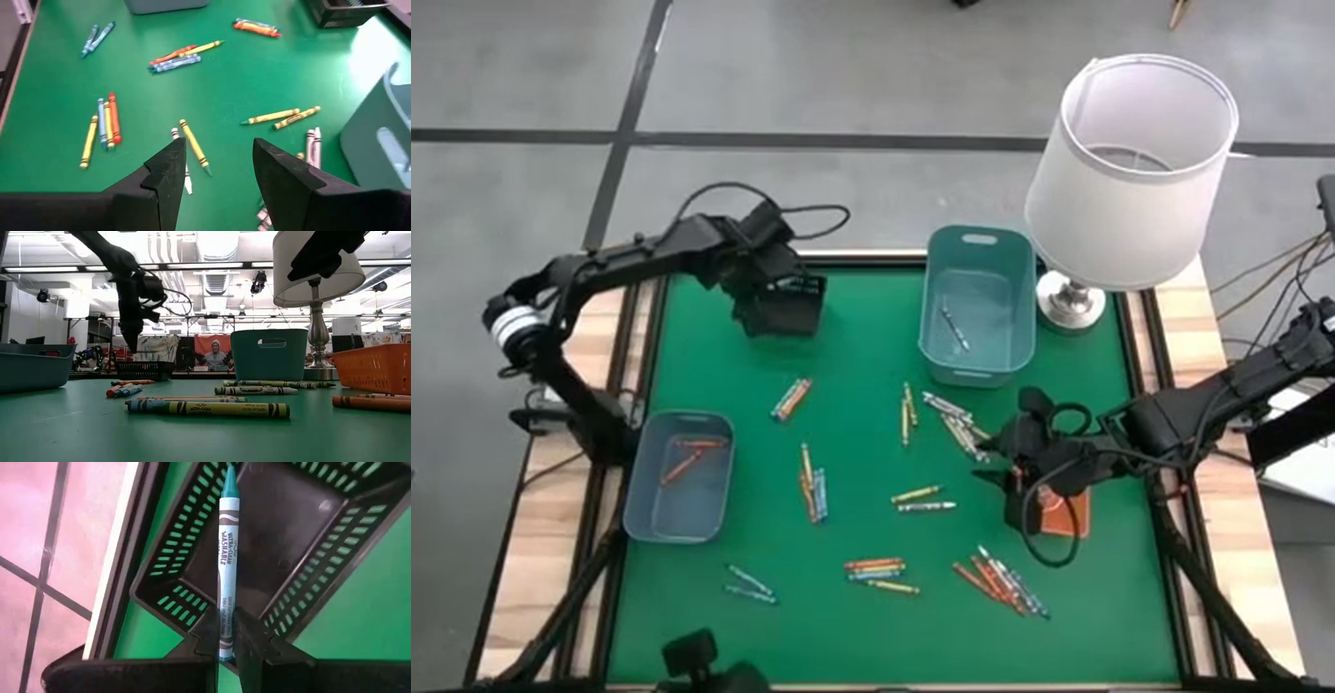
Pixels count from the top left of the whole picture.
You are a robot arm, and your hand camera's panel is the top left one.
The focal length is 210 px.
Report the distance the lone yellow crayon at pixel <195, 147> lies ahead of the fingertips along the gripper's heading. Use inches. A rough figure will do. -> 6 in.
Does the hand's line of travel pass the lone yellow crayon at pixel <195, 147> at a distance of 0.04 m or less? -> No.
